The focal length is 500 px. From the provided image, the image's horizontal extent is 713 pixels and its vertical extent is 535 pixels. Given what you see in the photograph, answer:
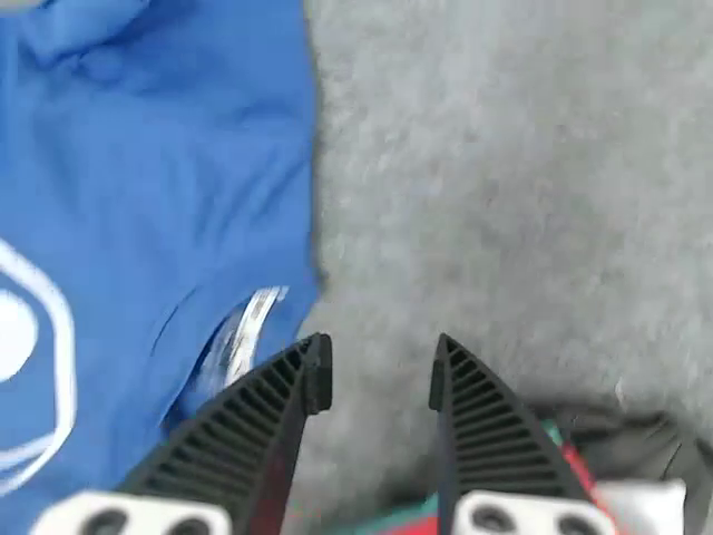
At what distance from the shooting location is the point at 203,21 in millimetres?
231

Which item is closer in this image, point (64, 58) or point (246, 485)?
point (246, 485)

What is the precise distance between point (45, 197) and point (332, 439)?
0.570 ft

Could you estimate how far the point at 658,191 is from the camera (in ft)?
0.89

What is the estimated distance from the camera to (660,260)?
274mm

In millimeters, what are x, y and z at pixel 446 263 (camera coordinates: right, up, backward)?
(48, -1, -256)

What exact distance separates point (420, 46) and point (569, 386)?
0.19 m

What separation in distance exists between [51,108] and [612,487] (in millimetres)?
315

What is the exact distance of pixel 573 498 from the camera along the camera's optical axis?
7.8 cm

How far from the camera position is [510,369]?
0.864 feet

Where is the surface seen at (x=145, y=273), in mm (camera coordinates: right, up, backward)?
(-95, -5, -233)

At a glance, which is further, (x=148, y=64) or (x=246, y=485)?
(x=148, y=64)

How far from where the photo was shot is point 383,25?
246 mm

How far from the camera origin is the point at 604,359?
0.889ft

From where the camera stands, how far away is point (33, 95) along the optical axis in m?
0.22

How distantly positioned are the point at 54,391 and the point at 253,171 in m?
0.13

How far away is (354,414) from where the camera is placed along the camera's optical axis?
0.826ft

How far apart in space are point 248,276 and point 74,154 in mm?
94

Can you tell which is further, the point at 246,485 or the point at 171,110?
the point at 171,110

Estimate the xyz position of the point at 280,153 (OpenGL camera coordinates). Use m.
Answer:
(-0.034, 0.052, -0.240)

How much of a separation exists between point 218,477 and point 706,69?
31.7cm
